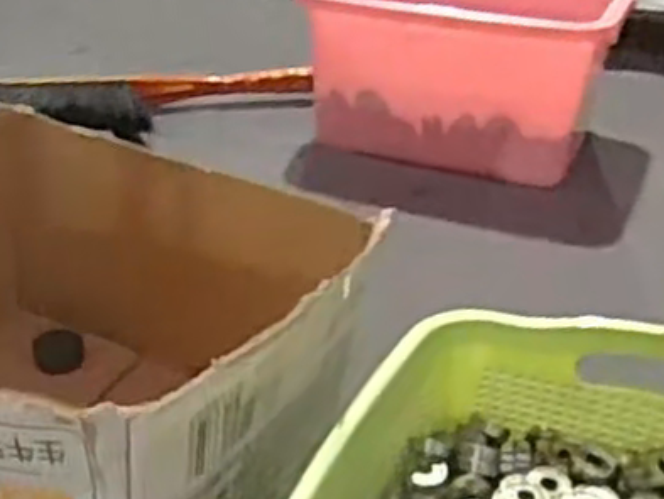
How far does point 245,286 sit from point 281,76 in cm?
47.9

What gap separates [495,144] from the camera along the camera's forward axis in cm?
99.5

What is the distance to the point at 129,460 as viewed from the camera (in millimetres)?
444

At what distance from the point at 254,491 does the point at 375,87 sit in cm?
52.5

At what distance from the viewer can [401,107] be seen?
1009mm

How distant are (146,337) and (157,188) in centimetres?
11.5

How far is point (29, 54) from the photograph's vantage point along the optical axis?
126.7 cm

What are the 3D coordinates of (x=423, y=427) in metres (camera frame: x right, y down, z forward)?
(0.047, 0.095, 0.615)

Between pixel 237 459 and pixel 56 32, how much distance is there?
3.113 feet

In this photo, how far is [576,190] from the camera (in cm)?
101.8

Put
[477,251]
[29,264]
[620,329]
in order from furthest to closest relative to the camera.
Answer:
[477,251], [29,264], [620,329]

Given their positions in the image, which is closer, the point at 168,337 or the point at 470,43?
the point at 168,337

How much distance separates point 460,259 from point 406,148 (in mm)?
154

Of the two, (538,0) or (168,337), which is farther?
(538,0)

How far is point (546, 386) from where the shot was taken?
62.4 centimetres

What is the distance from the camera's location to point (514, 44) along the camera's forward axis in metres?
0.962

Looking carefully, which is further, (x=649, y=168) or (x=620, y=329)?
(x=649, y=168)

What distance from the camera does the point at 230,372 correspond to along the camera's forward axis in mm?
476

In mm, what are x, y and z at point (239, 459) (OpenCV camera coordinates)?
(-44, 99, 526)

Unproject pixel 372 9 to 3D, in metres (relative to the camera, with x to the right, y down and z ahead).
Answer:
(0.032, -0.204, 0.981)

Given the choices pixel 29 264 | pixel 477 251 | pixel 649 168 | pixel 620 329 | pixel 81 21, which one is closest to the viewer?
pixel 620 329

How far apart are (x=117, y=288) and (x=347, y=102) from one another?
0.358 metres

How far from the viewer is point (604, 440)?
2.035 ft
